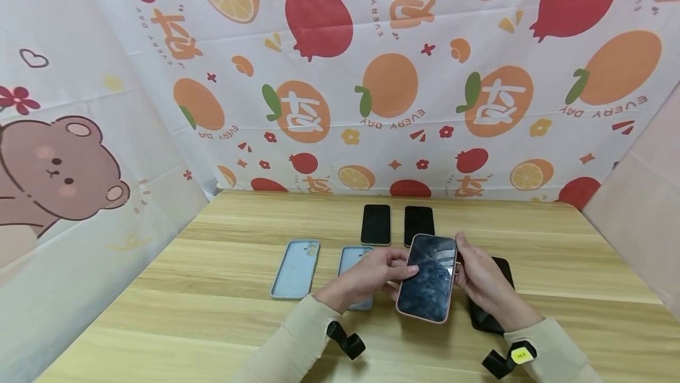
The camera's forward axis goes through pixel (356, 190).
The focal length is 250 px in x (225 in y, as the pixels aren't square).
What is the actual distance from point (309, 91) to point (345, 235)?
359mm

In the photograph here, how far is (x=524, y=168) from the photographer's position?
0.623 m

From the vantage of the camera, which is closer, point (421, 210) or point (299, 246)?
point (299, 246)

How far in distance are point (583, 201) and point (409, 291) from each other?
61.0cm

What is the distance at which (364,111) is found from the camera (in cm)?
53.8

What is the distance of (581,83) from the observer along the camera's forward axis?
48.6cm

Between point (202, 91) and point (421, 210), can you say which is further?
point (421, 210)

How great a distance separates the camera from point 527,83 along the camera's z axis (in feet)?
1.600

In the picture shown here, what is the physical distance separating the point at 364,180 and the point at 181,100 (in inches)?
18.67

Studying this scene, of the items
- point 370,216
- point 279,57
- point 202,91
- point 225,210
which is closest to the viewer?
point 279,57

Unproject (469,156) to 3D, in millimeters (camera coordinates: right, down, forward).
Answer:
(274, -91, 607)

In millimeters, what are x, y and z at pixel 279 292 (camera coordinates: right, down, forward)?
(-145, 215, 476)

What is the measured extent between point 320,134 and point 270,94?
0.138 metres

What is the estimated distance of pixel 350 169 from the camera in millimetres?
658

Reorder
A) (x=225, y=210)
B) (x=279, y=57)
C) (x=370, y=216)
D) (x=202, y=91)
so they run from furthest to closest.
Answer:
(x=370, y=216) → (x=225, y=210) → (x=202, y=91) → (x=279, y=57)

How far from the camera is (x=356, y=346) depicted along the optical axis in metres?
0.344

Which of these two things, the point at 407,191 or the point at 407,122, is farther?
the point at 407,191

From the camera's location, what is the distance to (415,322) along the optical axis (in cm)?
43.4

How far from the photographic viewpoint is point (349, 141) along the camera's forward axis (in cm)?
59.5

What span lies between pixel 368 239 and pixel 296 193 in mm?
298

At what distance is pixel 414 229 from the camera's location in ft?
2.423

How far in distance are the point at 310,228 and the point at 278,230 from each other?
78 millimetres

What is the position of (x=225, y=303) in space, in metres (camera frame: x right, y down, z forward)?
(-0.236, 0.226, 0.455)
